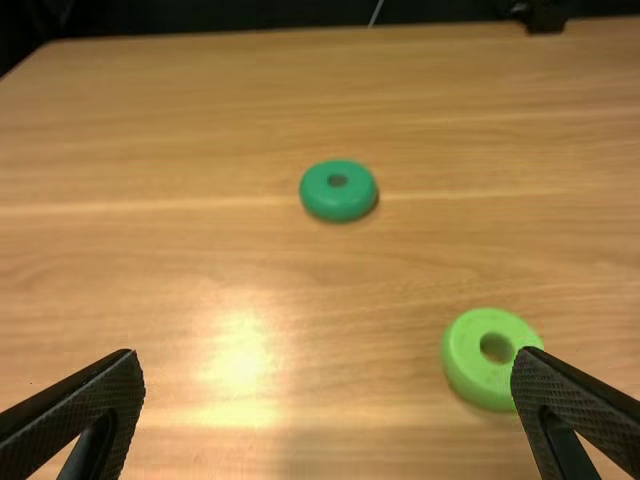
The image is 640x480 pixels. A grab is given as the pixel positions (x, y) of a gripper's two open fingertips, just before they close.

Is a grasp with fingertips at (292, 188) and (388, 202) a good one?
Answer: Yes

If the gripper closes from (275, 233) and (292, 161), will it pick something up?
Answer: No

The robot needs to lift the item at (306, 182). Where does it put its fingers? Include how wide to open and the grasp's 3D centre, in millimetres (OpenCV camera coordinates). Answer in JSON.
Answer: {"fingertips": [[285, 197], [390, 195]], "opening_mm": 79, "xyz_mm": [11, -32, 300]}

